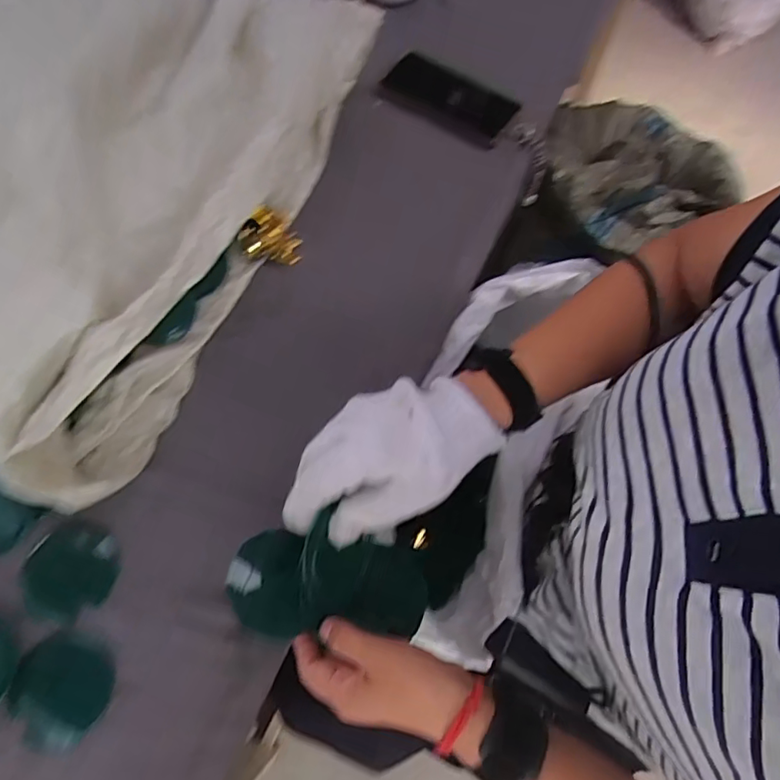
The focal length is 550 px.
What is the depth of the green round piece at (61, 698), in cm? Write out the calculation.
Opposite edges: (59, 631), (59, 752)
True size parallel to the image plane ≈ 8.9 cm
Apparent size = 752 - 631 = 121 px
Distance = focal length * true size / apparent size = 550 * 8.9 / 121 = 40.5 cm
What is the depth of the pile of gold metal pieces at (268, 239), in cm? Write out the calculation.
Opposite edges: (235, 239), (301, 239)
True size parallel to the image plane ≈ 6.4 cm
Apparent size = 301 - 235 = 66 px
Distance = focal length * true size / apparent size = 550 * 6.4 / 66 = 53.3 cm
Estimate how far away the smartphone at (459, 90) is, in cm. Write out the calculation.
Opposite edges: (391, 68), (507, 124)
True size parallel to the image plane ≈ 13.3 cm
Apparent size = sqrt((507 - 391)^2 + (124 - 68)^2) = 129 px
Distance = focal length * true size / apparent size = 550 * 13.3 / 129 = 56.7 cm
